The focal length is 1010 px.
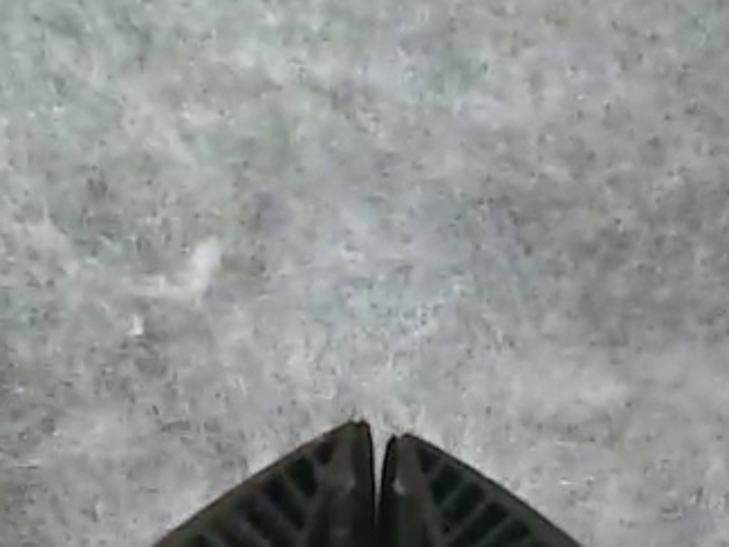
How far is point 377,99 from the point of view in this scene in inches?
6.86

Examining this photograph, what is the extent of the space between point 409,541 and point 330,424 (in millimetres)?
61

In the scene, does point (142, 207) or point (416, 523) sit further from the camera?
point (142, 207)

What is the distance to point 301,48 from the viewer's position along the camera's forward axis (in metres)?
0.175

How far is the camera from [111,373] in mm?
180

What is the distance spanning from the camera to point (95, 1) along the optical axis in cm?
17.8

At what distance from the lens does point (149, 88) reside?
177 millimetres

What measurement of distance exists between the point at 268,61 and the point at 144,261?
0.132ft

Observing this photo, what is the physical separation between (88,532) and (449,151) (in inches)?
3.64

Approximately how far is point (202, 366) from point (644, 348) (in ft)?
0.253

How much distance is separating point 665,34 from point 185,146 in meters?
0.084

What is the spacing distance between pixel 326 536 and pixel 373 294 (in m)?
0.065

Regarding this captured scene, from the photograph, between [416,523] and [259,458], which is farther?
[259,458]

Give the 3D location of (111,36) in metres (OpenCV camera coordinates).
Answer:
(-0.043, -0.040, 0.178)

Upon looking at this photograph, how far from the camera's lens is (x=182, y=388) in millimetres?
179

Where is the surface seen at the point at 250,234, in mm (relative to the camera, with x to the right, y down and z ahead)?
(-20, -7, 177)

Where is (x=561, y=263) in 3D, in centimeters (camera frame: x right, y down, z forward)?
(3.4, -0.2, 17.3)

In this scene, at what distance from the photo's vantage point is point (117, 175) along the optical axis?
0.586 ft

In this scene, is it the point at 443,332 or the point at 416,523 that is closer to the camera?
the point at 416,523

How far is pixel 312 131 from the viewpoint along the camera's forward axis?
0.175 metres

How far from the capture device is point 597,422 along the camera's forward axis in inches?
6.83
